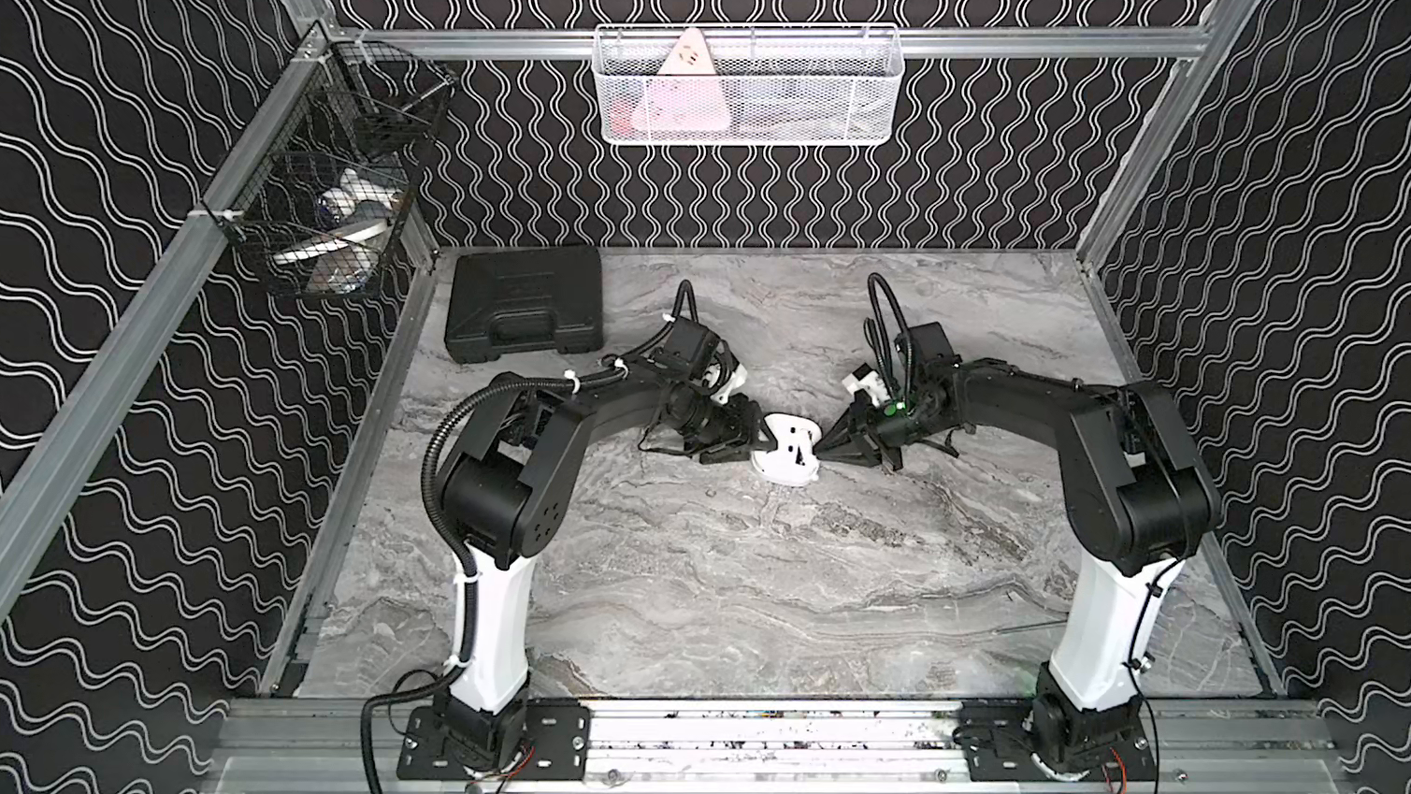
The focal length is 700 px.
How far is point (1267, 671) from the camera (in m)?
0.853
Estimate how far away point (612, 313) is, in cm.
115.6
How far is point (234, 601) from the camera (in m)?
0.782
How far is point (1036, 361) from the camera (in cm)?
109.1
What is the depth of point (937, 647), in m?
0.828
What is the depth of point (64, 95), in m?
0.578
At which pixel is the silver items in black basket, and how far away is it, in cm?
(351, 217), 87.2 cm
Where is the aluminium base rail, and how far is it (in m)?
(783, 724), 0.778 m
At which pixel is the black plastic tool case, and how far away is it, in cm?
(521, 298), 109.4 cm
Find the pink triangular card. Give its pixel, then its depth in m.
(686, 93), 0.881 m
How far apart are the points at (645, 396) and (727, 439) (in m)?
0.198
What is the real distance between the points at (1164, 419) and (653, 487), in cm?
61.9
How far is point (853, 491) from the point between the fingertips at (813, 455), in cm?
7.7
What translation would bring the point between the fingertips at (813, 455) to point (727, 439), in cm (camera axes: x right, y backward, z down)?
-11.6, 6.5, -3.3
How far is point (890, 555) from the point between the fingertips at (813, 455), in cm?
15.7
